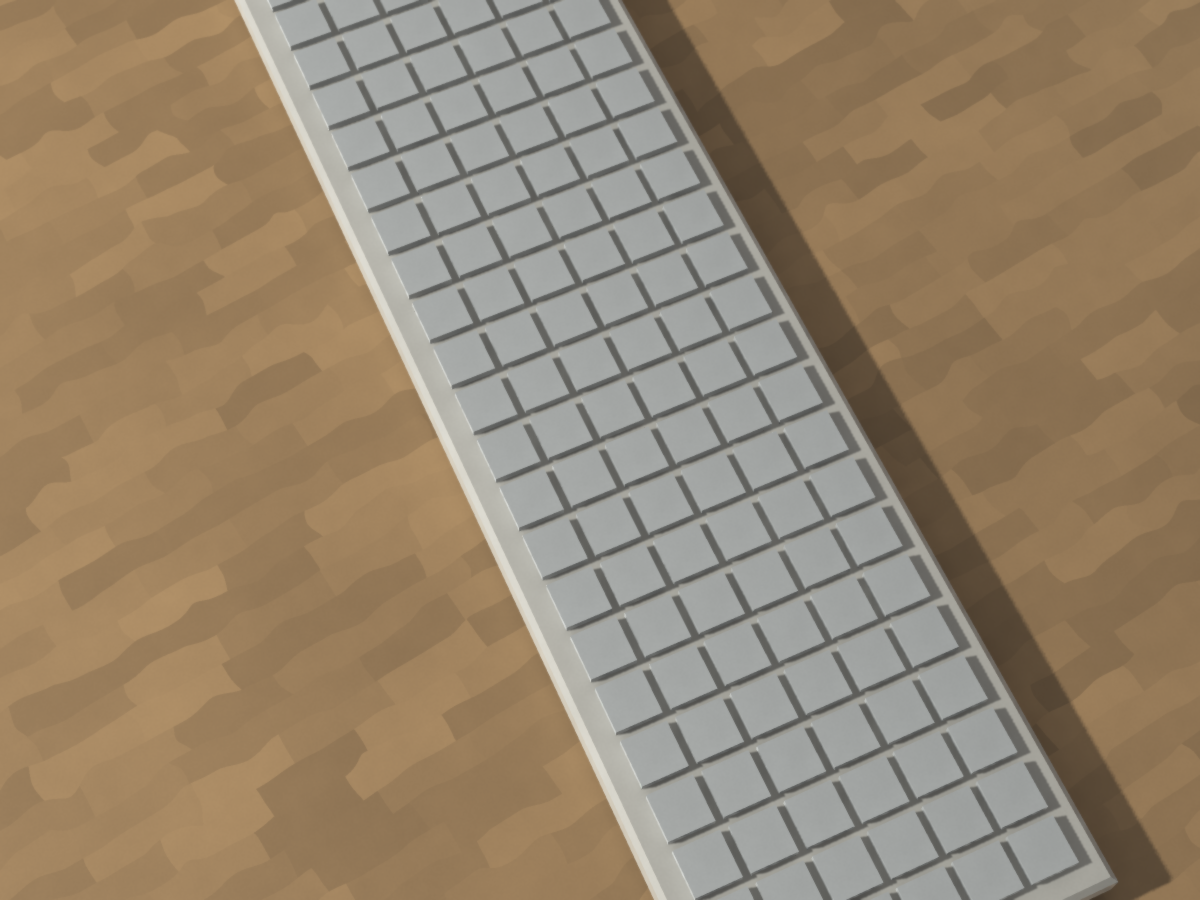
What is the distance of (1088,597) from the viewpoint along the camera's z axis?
27.03 inches

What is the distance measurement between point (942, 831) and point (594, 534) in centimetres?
14.5

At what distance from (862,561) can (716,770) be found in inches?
3.36

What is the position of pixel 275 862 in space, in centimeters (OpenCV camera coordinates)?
(-10.1, 12.8, 64.7)

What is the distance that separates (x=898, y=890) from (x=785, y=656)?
0.265 ft

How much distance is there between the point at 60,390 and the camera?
0.717 m

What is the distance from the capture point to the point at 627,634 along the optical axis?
0.665m

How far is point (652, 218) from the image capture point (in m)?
0.728

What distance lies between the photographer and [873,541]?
676 millimetres

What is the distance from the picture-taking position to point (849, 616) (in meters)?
0.665

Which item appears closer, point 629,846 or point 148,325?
point 629,846

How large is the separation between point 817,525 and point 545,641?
9.7cm

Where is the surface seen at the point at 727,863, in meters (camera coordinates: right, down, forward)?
(0.039, 0.125, 0.631)

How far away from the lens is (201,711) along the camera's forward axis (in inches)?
26.29

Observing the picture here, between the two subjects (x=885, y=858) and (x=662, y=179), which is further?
(x=662, y=179)

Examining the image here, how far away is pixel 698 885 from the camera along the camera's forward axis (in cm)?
62.8

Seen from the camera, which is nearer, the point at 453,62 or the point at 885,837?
the point at 885,837

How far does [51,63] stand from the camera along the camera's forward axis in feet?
2.541

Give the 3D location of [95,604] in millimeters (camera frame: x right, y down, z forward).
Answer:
(-166, 51, 683)

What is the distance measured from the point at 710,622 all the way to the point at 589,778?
0.063 meters

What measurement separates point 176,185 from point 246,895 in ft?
0.858
